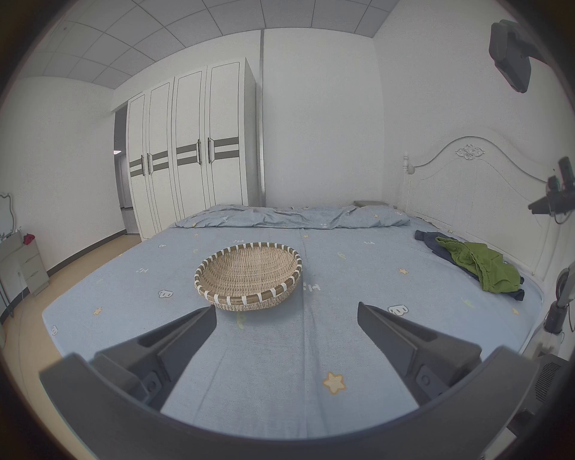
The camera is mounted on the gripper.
Query: Looking at this photo, what's the depth of point column 336, row 228?
(A) 0.187 m
(B) 0.880 m
(C) 0.405 m
Result: (B) 0.880 m
Query: Looking at this photo, what's the depth of point column 346, row 299?
(A) 0.356 m
(B) 0.206 m
Result: (A) 0.356 m
Query: Looking at this photo, what's the depth of point column 379, row 145?
(A) 3.180 m
(B) 0.849 m
(C) 6.156 m
(D) 1.643 m
Result: (D) 1.643 m
